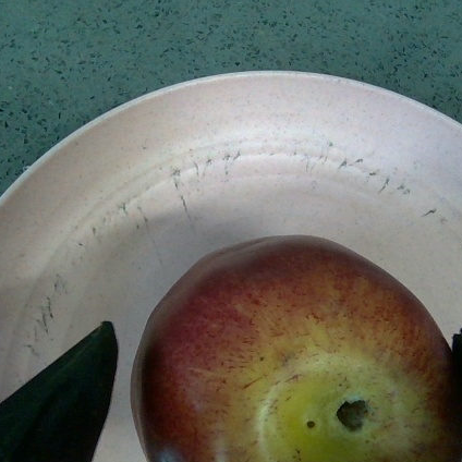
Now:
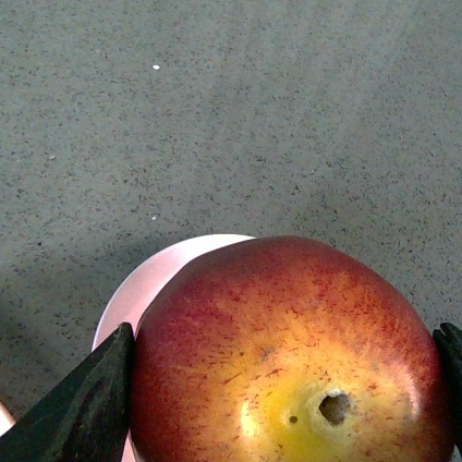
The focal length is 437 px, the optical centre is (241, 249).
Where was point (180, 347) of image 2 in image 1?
moved
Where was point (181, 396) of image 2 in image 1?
moved
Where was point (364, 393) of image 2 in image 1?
moved
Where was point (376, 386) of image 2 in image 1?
moved
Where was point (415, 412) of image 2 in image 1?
moved
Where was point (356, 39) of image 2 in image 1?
out of view
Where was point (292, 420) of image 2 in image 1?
moved
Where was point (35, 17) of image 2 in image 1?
out of view
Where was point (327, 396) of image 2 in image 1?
moved
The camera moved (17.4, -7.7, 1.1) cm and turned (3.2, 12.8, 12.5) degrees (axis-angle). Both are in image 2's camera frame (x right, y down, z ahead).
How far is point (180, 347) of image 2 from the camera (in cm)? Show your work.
Same point in image 1: it moved, so can't triangulate
Depth ≈ 8.3 cm
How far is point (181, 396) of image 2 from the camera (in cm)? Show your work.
Same point in image 1: it moved, so can't triangulate
Depth ≈ 8.0 cm
